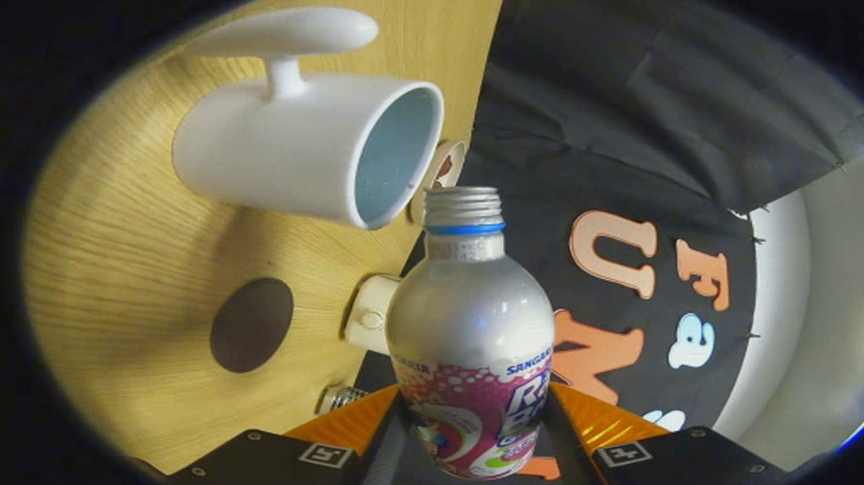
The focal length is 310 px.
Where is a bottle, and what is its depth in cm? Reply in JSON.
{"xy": [470, 311], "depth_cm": 9.7}
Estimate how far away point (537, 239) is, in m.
0.82
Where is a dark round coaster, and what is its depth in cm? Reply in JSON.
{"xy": [253, 319], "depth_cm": 21.5}
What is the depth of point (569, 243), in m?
0.81
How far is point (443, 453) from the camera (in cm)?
12.3
